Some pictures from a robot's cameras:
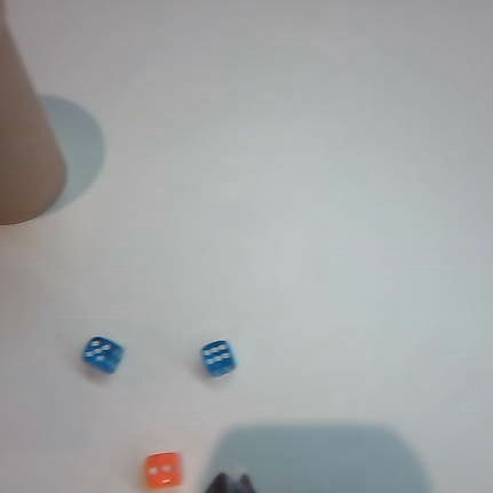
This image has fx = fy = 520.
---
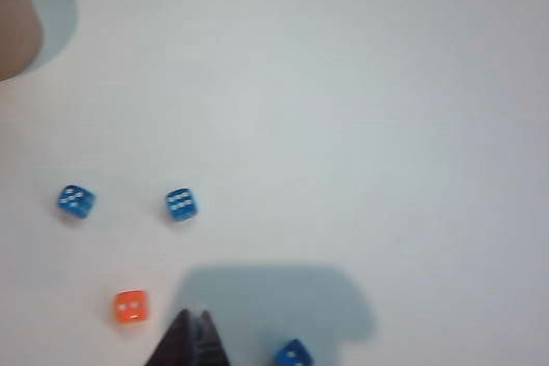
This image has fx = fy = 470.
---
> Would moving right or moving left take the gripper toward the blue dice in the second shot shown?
left
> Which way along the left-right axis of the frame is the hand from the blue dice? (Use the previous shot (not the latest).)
right
